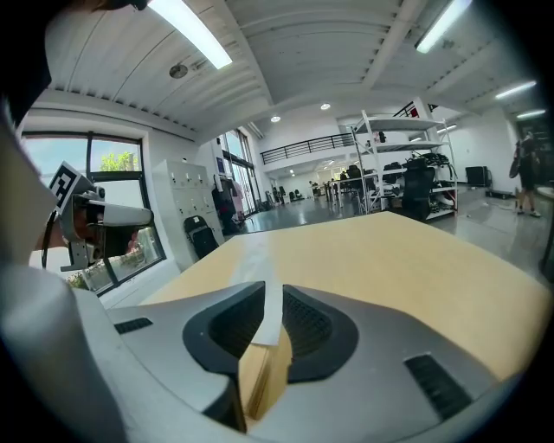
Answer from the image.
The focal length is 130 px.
Prompt: I need the actual distance from the point at 252,111 to the point at 215,203, not the on-screen one. A rough figure will do. Say it as you would aloud.
Response: two hundred eleven centimetres

Prompt: I need the actual distance from the point at 274,150 to the point at 185,266, not the on-screen one. A rough figure will do. Say it as you would aloud.
Response: four hundred sixty-seven centimetres

Prompt: I need the actual distance from the point at 183,218 to the point at 267,187, not the on-screen one. A rough figure will do. Say it as you would aloud.
Response: three hundred thirty-nine centimetres

Prompt: The point at 183,218 is how far from the camera? A rough figure will do. Say it as you would aloud.
Response: one hundred fifty-nine centimetres

